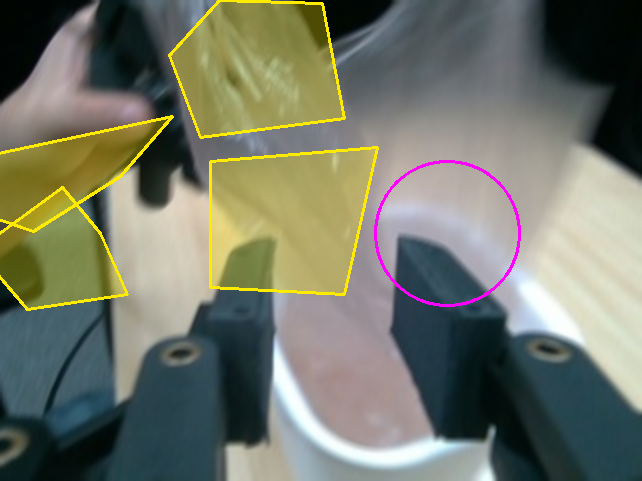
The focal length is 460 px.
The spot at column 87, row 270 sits 131.8 cm from the camera.
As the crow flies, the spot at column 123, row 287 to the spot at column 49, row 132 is 24.4 cm.
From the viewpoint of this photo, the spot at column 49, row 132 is 21.1 cm away.
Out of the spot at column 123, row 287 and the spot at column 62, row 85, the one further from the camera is the spot at column 123, row 287.
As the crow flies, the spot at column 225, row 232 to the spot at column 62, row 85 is 28.6 cm.
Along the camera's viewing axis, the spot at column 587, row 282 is 44.3 cm out.
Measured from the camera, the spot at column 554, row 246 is 48.0 cm away.
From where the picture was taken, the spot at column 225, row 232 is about 48.9 cm away.
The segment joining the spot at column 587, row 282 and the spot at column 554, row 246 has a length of 5.2 cm.
